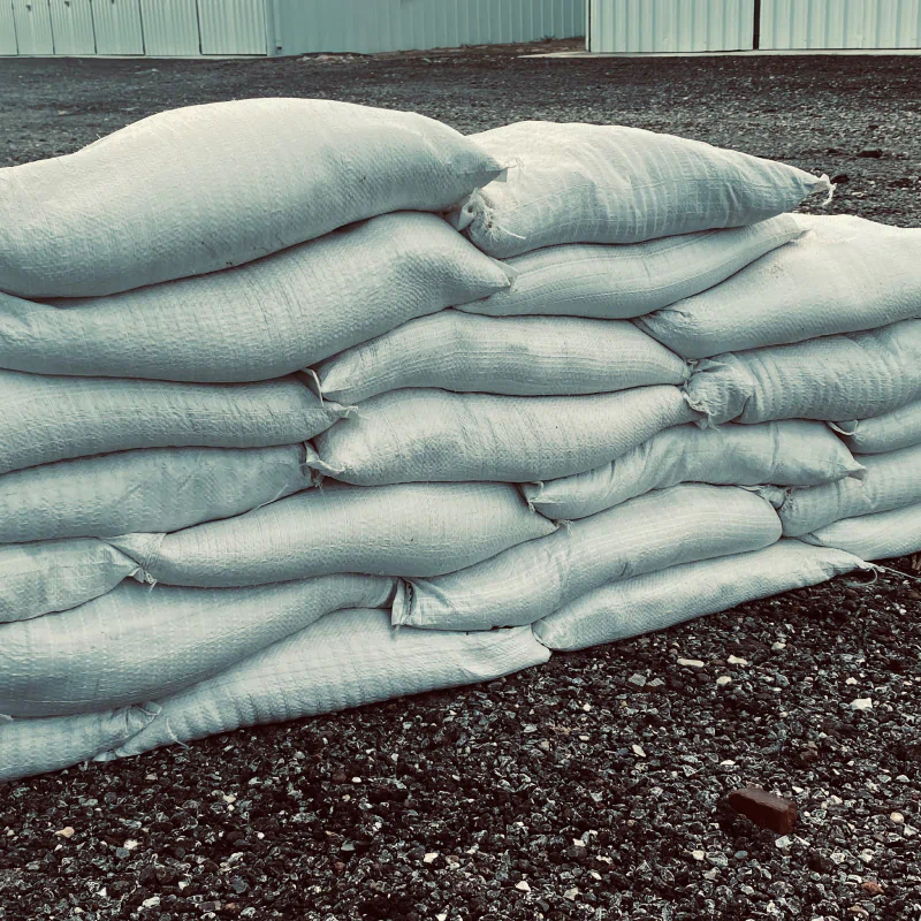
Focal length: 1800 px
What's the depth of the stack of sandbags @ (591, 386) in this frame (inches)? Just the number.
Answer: 92.2
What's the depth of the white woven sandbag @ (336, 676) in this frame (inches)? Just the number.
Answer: 88.4
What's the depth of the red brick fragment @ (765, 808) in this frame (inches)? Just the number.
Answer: 80.8
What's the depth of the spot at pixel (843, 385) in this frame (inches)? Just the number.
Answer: 96.8
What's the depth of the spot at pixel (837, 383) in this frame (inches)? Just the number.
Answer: 96.6
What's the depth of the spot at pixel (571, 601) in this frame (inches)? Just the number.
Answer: 94.9
